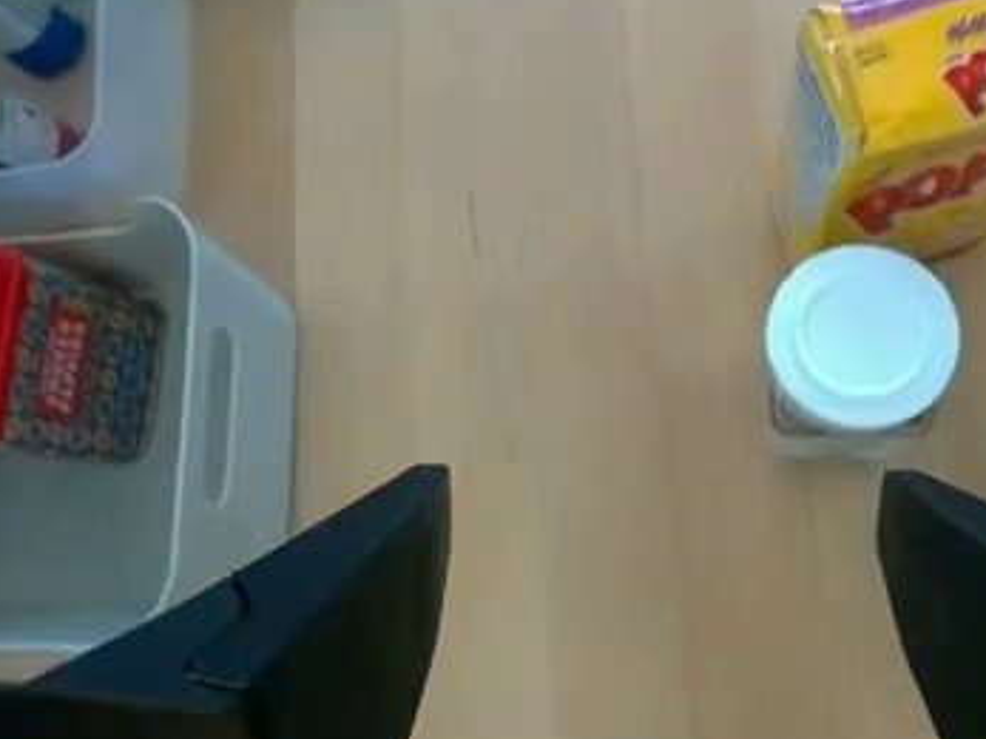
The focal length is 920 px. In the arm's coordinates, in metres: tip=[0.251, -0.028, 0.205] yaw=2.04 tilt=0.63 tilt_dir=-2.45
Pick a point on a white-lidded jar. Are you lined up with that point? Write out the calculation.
White-lidded jar: at (862, 322)
Spot straight below the gripper: (713, 563)
Gap right in the image ≈ 0.041 m
Gap up in the image ≈ 0.051 m
Image right, in the arm's axes = (cos(yaw), sin(yaw)) = (cos(2.04), sin(2.04)) = (-0.452, 0.892)
Image up, in the arm's axes = (-sin(yaw), cos(yaw)) = (-0.892, -0.452)
Move = gap right × image right + gap up × image up = 0.041 × (-0.452, 0.892) + 0.051 × (-0.892, -0.452) = (-0.064, 0.014) m
Target = tip + move = (0.251, -0.028) + (-0.064, 0.014) = (0.187, -0.014) m
Distance to move = √((-0.064)² + 0.014²) = 0.066 m
Lined up (within 0.02 m)? 0.066 ≥ 0.02, so no
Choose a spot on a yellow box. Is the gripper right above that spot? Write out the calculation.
Yellow box: at (970, 69)
Spot straight below the gripper: (713, 563)
Gap right in the image ≈ 0.066 m
Gap up in the image ≈ 0.103 m
Image right, in the arm's axes = (cos(yaw), sin(yaw)) = (cos(2.04), sin(2.04)) = (-0.452, 0.892)
Image up, in the arm's axes = (-sin(yaw), cos(yaw)) = (-0.892, -0.452)
Move = gap right × image right + gap up × image up = 0.066 × (-0.452, 0.892) + 0.103 × (-0.892, -0.452) = (-0.122, 0.012) m
Target = tip + move = (0.251, -0.028) + (-0.122, 0.012) = (0.129, -0.016) m
Distance to move = √((-0.122)² + 0.012²) = 0.123 m
Lined up (within 0.02 m)? 0.123 ≥ 0.02, so no
